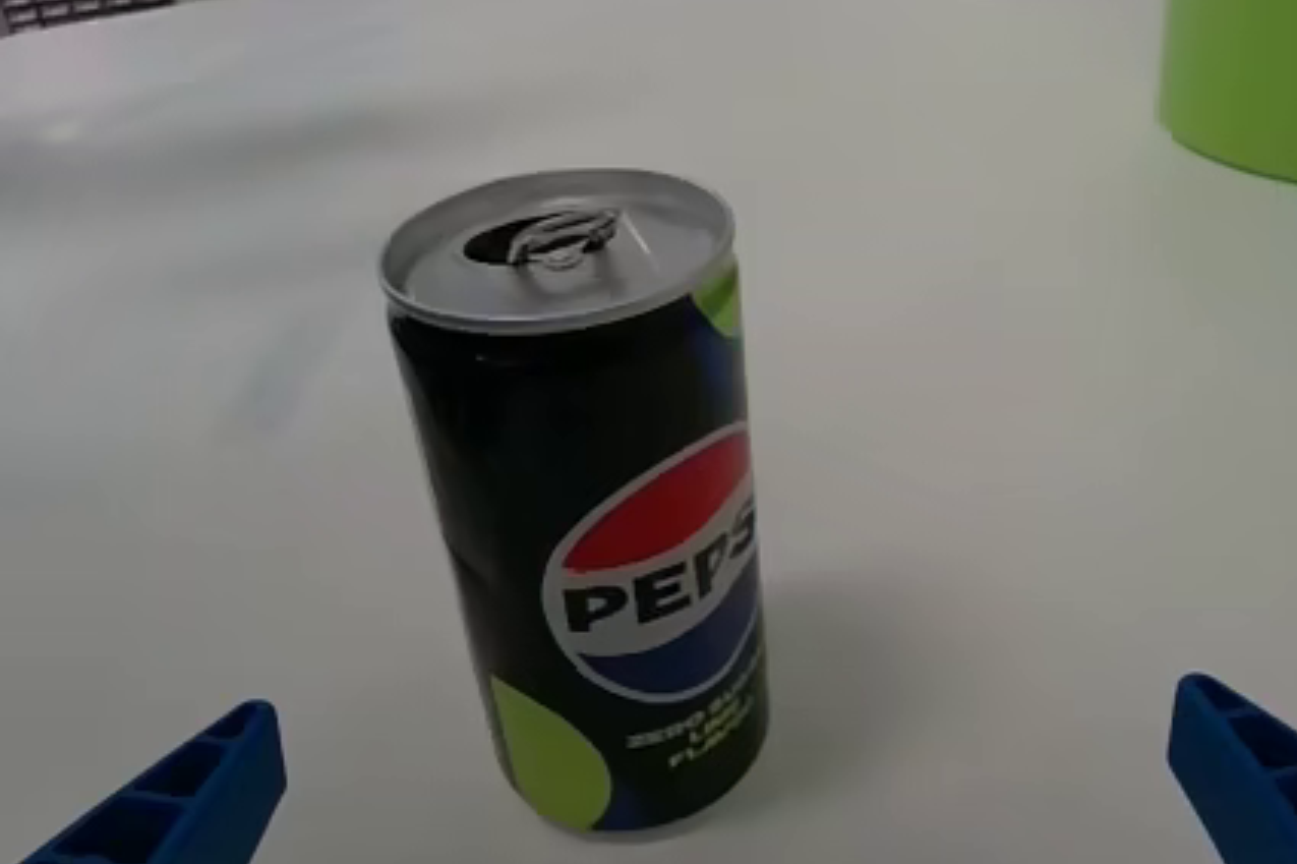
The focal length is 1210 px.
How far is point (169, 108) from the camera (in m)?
0.59
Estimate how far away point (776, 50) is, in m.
0.60
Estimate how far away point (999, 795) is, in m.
0.21
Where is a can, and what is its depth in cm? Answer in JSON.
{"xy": [578, 398], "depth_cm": 15.9}
